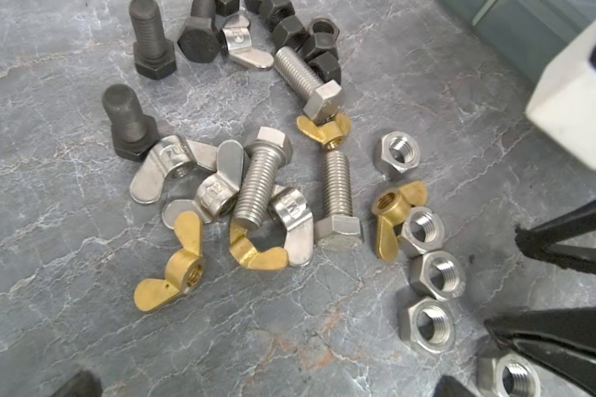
Operator: In terms of the image's left and right, which way does the brass wing nut @ (393,206) go to reach the silver nut @ (506,377)?
Robot: Right.
Operator: Will the fingertips go beyond the brass wing nut @ (393,206) if the gripper is pushed forward 5.8 centimetres? True or false?
Robot: False.
Operator: To bring the brass wing nut @ (393,206) over to the silver nut @ (506,377), does the robot need to move it down or up in the image?
Robot: Down.
Operator: Does pushing the gripper 2 centimetres ahead make its fingertips undershoot the silver nut @ (506,377)? True or false?
Robot: True.
